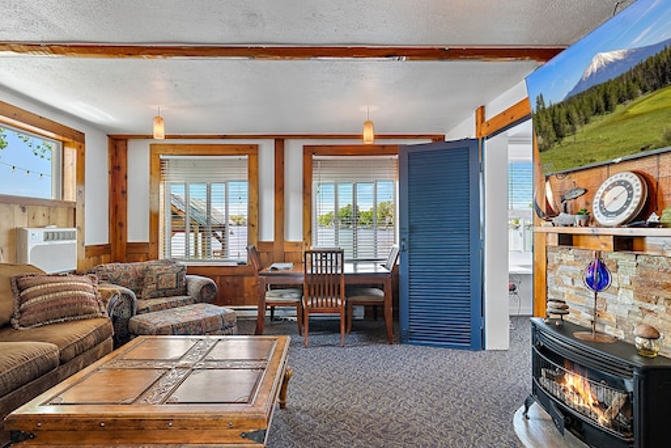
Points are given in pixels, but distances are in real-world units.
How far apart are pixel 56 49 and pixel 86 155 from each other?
2.28m

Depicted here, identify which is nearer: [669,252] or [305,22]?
[669,252]

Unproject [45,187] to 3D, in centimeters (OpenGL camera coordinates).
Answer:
(-301, 37, -394)

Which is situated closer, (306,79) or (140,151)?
(306,79)

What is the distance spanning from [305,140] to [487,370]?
11.1ft

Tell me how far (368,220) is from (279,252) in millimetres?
1236

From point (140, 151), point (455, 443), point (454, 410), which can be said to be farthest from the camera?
point (140, 151)

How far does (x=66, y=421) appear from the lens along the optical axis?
54.4 inches

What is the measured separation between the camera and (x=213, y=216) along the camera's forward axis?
5.11 m

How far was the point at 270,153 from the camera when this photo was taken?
16.6 feet

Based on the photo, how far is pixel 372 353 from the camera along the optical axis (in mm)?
3649

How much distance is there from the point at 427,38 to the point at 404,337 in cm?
275

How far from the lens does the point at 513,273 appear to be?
16.3ft

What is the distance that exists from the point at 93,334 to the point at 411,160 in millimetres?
3152

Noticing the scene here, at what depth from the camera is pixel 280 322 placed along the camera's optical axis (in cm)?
481

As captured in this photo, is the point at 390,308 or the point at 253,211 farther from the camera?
the point at 253,211

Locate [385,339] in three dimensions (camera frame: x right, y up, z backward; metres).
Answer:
(0.51, -1.21, -4.10)

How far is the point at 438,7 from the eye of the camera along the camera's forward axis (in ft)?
6.74

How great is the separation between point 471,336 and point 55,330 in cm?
342

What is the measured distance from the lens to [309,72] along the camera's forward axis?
2934 millimetres

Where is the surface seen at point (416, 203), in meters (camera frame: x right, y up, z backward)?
(0.82, 0.20, -3.99)

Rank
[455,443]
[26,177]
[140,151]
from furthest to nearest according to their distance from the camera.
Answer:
1. [140,151]
2. [26,177]
3. [455,443]

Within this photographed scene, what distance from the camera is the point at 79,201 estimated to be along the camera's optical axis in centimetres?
421
